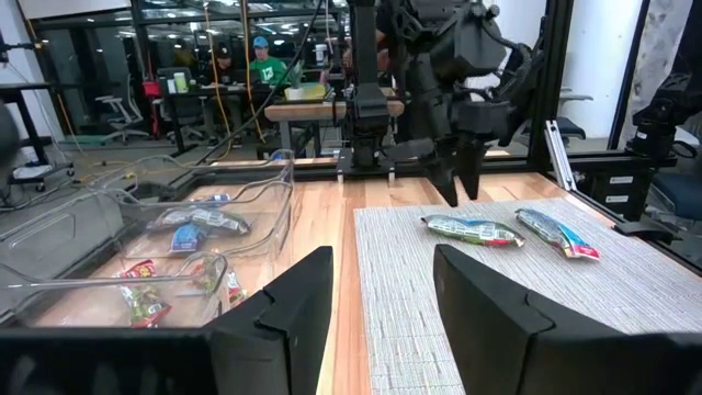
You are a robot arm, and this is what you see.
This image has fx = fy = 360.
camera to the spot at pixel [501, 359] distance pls 6.7cm
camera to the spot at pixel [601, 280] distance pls 39.6cm
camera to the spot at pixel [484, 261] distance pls 44.0cm
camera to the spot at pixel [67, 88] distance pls 374.6cm
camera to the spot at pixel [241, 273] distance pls 44.3cm
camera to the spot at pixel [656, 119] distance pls 70.7cm
